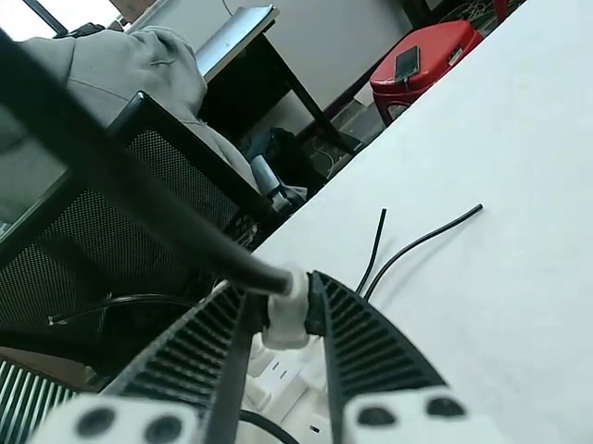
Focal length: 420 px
Question: Find the distance between the white plug located at x=289, y=324 and the camera.
Answer: 12.4 cm

Question: Distance of point x=33, y=244 from the lens?
Answer: 62.4 cm

Question: Can you tell me whether point x=445, y=29 or point x=246, y=57 is closer to the camera?
Answer: point x=445, y=29

Question: What distance is point x=98, y=252 from the camera at?
Answer: 67.9 cm

Question: What is the distance between the camera and point x=253, y=36?
Answer: 133.6 cm

Question: how about point x=421, y=261, is it farther than 50 cm from the camera
Reply YES or NO.
Answer: NO

Question: Say the depth of point x=114, y=219.
Answer: 64.8 cm

